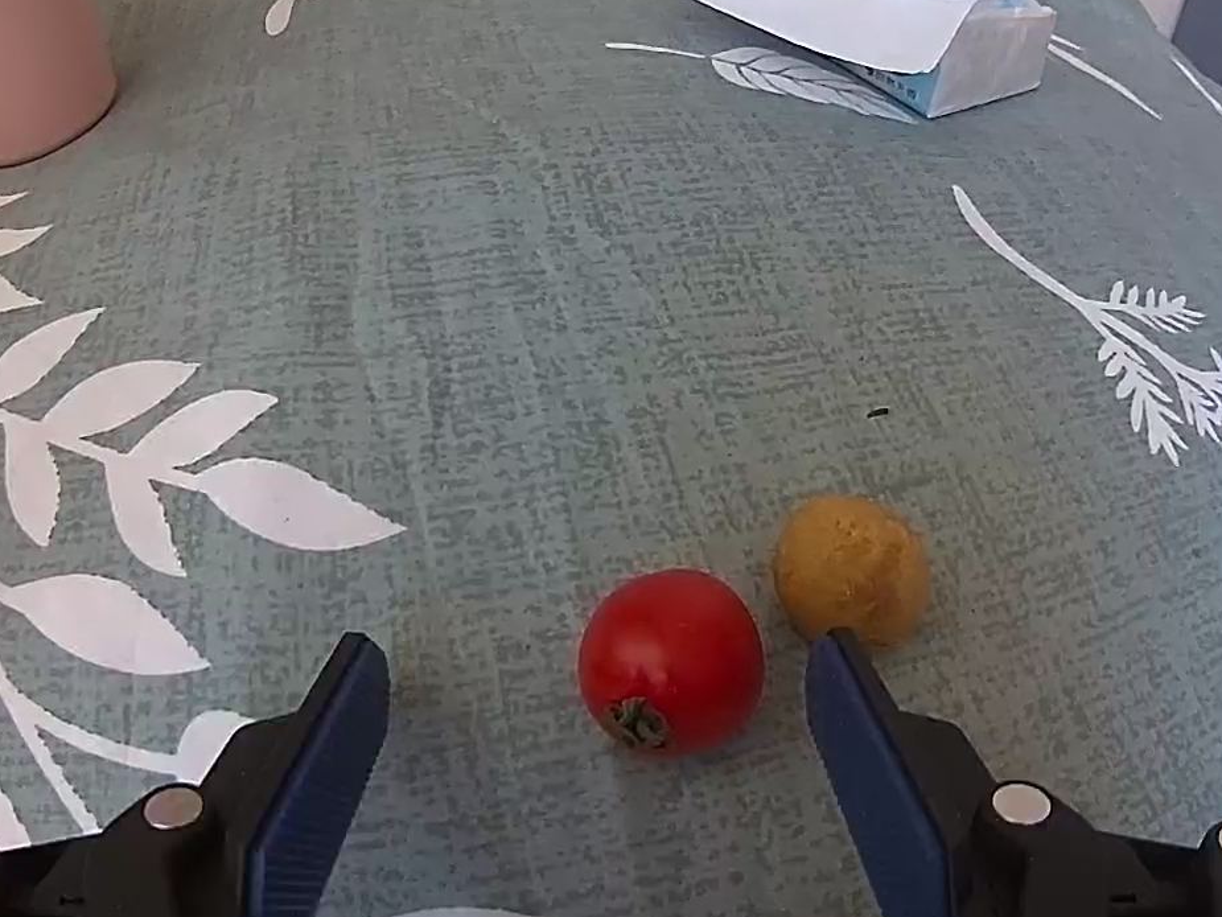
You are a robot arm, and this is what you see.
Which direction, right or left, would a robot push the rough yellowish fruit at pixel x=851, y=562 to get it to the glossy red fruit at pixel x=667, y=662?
left
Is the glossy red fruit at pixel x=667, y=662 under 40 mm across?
yep
